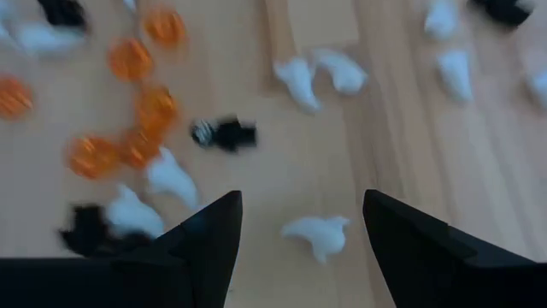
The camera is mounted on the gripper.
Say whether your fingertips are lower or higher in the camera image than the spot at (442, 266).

higher

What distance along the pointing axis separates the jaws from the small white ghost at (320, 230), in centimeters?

2.8

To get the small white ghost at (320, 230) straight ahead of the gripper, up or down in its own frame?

down

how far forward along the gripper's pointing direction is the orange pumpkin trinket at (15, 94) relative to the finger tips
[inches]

2.4

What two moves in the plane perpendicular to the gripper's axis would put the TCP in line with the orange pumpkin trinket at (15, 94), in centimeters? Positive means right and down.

(-15.7, -3.3)

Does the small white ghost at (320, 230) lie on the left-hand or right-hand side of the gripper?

right

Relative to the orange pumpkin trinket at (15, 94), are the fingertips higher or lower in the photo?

lower

